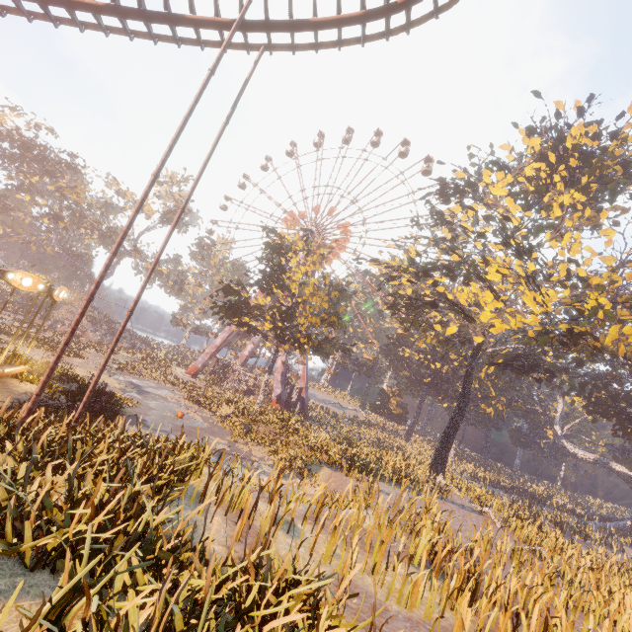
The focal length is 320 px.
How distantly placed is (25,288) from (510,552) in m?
23.7

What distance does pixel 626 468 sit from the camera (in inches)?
1823

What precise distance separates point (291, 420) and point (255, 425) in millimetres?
5138

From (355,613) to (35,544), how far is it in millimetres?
5510

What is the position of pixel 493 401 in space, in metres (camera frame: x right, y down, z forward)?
(26.78, 12.91, 47.75)

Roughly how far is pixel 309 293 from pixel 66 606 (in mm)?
24833

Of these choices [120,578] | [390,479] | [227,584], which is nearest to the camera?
[120,578]

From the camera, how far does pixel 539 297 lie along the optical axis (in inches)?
734

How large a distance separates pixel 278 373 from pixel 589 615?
34316 millimetres

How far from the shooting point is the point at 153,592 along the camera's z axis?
434 centimetres

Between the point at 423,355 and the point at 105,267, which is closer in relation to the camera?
the point at 105,267

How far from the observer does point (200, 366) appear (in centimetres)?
4534

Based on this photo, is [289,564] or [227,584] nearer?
[227,584]

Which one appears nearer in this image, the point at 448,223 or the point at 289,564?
the point at 289,564

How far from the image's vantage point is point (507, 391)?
54250mm

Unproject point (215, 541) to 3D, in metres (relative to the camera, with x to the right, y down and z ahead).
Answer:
(-2.10, 4.72, 6.61)

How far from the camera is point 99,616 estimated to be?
3705 millimetres

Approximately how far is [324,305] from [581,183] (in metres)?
22.5

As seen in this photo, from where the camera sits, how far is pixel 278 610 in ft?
16.6

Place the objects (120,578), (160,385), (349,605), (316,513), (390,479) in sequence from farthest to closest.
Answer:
1. (160,385)
2. (390,479)
3. (316,513)
4. (349,605)
5. (120,578)

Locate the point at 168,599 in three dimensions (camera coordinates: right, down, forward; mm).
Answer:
(-1838, 3534, 3934)

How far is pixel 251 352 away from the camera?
5266cm

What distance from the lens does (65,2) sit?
11.0m
